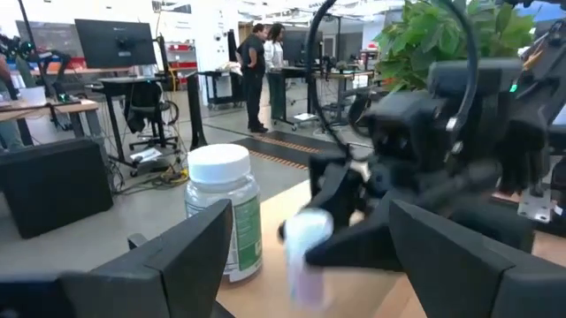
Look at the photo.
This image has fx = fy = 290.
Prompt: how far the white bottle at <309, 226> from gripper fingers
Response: 8.0 cm

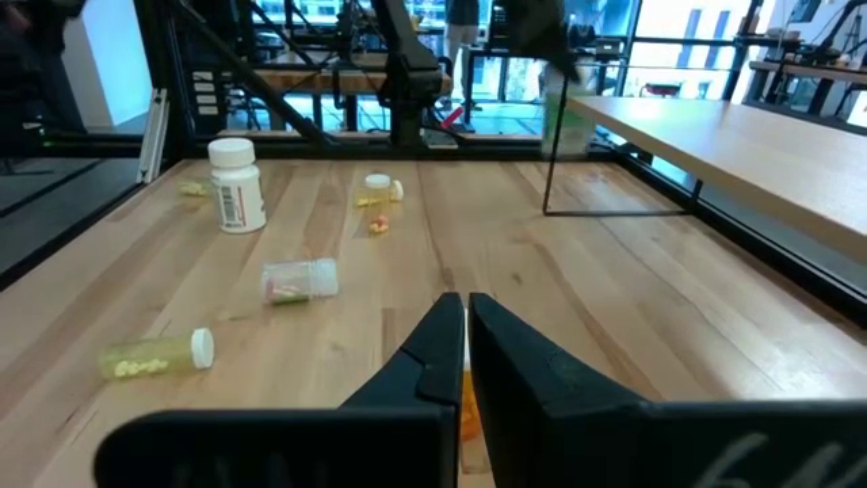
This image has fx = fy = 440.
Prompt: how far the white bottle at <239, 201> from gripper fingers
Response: 42.2 cm

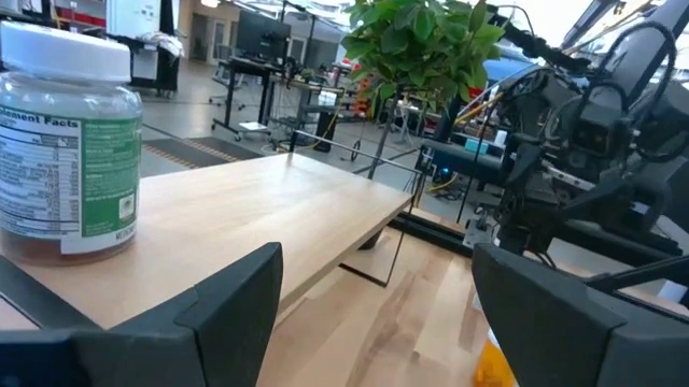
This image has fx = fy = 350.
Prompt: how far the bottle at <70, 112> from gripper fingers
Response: 15.7 cm

